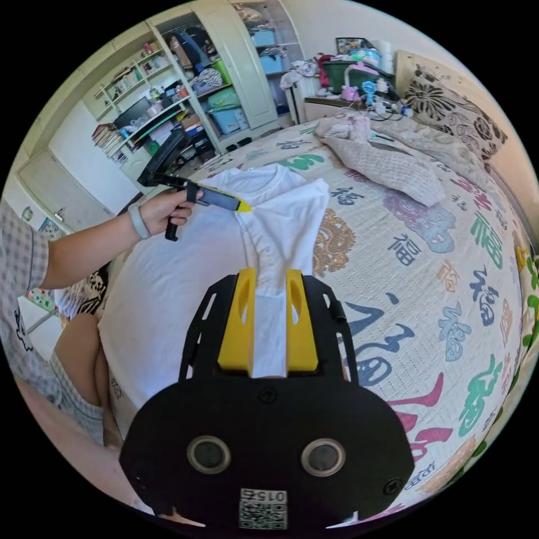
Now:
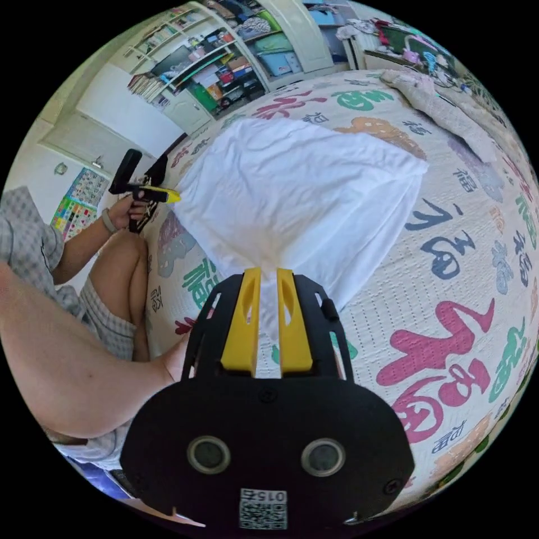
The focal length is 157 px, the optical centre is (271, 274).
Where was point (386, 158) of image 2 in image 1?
[308, 255]
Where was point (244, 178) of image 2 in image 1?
[173, 285]
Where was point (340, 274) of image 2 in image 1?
hidden
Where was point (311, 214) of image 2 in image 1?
hidden
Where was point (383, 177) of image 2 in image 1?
hidden
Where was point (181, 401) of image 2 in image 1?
on the gripper
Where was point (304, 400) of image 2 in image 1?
on the gripper
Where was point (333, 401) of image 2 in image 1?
on the gripper
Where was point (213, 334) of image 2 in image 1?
on the gripper
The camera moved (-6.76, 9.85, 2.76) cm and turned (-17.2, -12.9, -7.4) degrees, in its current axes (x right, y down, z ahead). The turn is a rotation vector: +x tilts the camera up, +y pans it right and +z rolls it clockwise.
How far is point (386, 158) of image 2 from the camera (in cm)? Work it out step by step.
Same point in image 1: (308, 255)
Lens distortion: too large to triangulate
Depth by eye ~ 16.5 cm
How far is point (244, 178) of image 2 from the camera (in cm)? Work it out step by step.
Same point in image 1: (173, 285)
Lens distortion: too large to triangulate
Depth by eye ~ 26.5 cm
